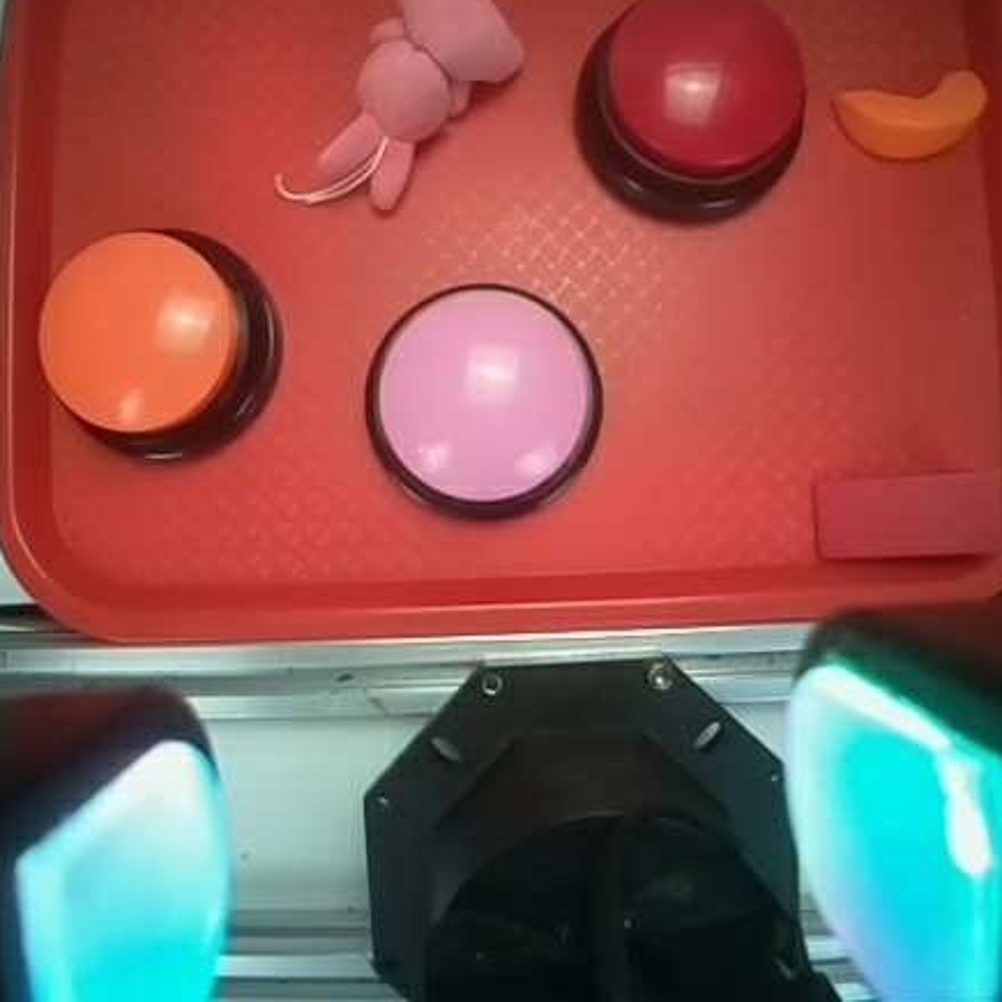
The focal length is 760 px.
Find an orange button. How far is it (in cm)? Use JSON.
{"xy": [141, 335], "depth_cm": 25.7}
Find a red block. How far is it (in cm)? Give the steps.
Location: (913, 517)
Endpoints: (906, 477), (911, 555)
Apparent size = sqrt((911 - 906)^2 + (555 - 477)^2) = 78 px
Real size: about 3.0 cm
Distance from the camera = focal length * real size / apparent size = 760 * 3.0 / 78 = 29.2 cm
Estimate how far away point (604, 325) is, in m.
0.296
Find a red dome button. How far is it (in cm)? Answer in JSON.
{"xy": [699, 84], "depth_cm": 26.4}
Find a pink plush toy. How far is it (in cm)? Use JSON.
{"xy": [420, 79], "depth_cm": 27.0}
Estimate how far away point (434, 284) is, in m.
0.296
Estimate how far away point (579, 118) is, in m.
0.296
